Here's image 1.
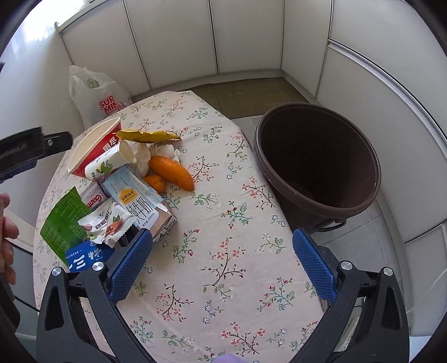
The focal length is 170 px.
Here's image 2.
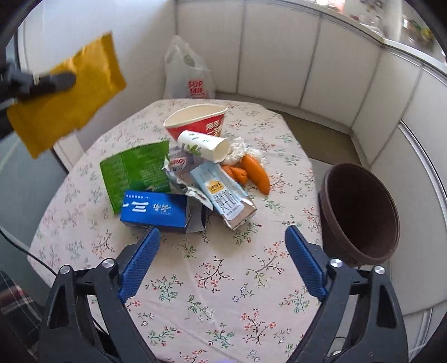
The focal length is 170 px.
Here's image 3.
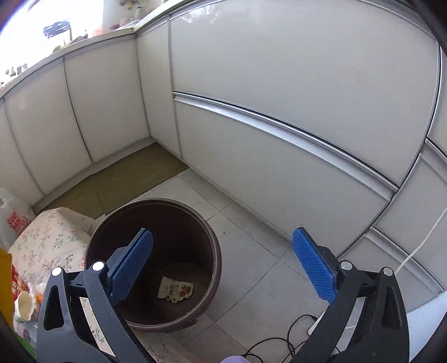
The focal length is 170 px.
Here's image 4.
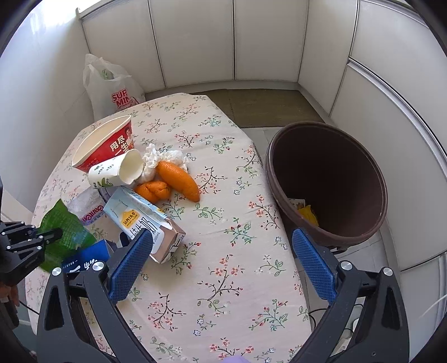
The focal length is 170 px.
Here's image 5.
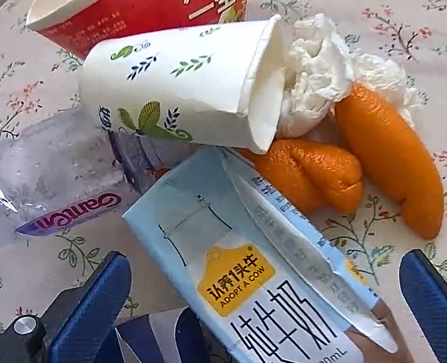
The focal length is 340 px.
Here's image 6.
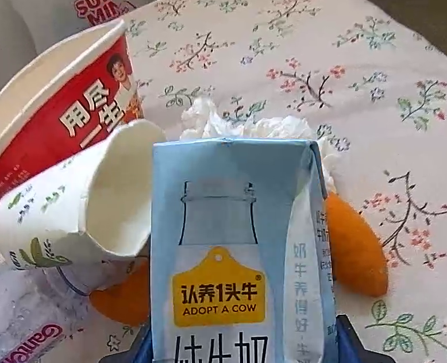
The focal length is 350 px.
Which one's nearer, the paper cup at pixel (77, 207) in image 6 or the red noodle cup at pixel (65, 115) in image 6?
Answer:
The paper cup
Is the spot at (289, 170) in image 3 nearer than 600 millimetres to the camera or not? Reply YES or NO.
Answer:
YES
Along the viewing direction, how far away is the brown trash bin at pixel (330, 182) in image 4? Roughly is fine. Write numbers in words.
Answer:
Four hundred seven millimetres
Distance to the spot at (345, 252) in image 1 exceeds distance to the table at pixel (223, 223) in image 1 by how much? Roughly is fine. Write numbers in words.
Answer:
One hundred seventy-four millimetres
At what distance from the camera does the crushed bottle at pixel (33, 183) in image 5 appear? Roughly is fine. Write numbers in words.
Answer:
One hundred forty-eight millimetres
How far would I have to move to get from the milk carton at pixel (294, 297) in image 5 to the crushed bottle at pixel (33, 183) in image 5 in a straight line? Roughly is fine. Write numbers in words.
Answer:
One hundred thirty-one millimetres
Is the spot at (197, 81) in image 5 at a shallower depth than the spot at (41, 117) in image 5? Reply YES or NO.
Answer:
YES
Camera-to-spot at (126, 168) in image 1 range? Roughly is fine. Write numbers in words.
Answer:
Two hundred thirty-eight millimetres
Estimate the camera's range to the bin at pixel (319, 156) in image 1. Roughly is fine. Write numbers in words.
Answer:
Four hundred eighteen millimetres
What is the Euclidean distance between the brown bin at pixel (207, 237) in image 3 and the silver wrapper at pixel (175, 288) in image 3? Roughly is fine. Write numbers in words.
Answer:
Two hundred eighty-eight millimetres
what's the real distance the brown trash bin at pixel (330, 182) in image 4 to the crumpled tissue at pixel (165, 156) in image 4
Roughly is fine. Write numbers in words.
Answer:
Four hundred twelve millimetres
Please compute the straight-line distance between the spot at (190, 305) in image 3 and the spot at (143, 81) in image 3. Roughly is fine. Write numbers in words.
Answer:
One thousand nineteen millimetres
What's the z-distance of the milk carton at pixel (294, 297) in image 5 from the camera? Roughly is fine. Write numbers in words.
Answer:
One hundred twenty-two millimetres
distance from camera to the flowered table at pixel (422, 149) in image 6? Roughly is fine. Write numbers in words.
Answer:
One hundred eighty-two millimetres
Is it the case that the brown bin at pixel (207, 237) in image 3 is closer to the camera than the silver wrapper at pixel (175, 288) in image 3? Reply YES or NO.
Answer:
YES
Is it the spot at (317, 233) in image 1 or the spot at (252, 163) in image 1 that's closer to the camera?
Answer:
The spot at (252, 163) in image 1
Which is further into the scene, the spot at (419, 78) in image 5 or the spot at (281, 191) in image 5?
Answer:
The spot at (419, 78) in image 5
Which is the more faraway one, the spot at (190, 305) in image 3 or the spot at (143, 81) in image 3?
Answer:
The spot at (143, 81) in image 3
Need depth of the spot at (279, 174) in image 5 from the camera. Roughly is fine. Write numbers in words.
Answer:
One hundred fifty-three millimetres
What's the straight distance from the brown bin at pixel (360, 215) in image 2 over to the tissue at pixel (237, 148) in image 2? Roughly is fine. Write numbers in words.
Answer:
Four hundred thirty-one millimetres
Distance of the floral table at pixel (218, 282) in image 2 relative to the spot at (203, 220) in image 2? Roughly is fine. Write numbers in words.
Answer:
One hundred one millimetres
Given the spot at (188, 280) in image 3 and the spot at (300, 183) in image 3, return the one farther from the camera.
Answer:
The spot at (188, 280) in image 3
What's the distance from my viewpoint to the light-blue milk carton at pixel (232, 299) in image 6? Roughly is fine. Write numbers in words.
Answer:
Ninety-eight millimetres
